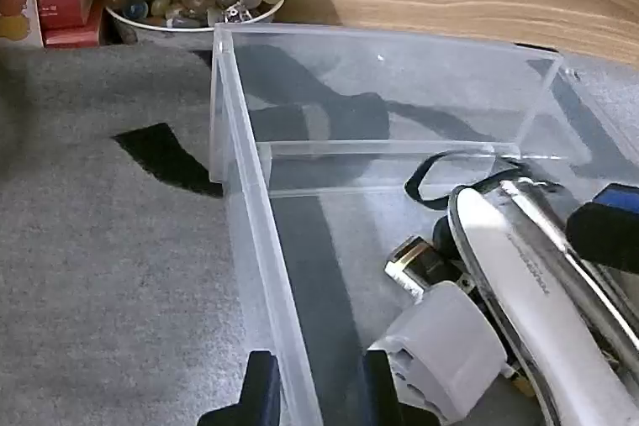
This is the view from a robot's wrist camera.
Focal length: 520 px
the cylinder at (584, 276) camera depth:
166 mm
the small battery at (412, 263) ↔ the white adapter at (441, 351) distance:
56 mm
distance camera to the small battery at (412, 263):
200 mm
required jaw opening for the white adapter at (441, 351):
34 mm
